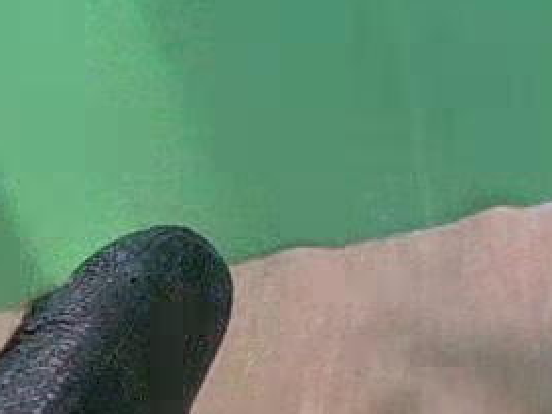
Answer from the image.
the spot at (76, 402) depth estimate (cm) = 6.8
depth at the spot at (490, 258) (cm) = 32.9
the spot at (317, 118) depth (from camera) (cm) = 33.2
